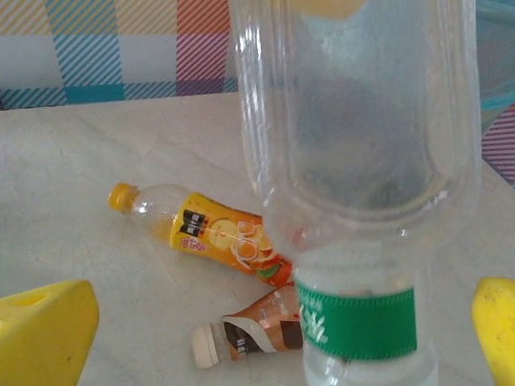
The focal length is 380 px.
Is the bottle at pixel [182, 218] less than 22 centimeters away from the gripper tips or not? no
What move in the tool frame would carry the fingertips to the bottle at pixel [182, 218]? left by 9.6 centimeters / down by 14.0 centimeters / forward by 23.1 centimeters
